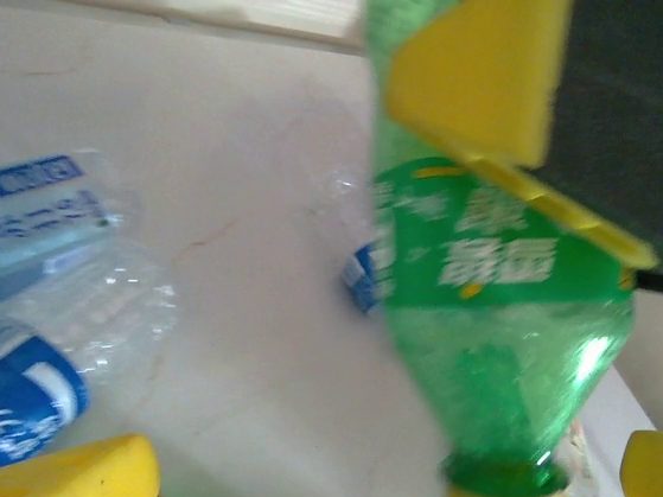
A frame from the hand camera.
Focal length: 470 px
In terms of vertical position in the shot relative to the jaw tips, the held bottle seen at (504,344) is further up.
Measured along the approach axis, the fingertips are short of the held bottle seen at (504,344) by 1.3 cm.
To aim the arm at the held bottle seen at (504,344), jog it 2.4 cm to the right and 1.9 cm up.
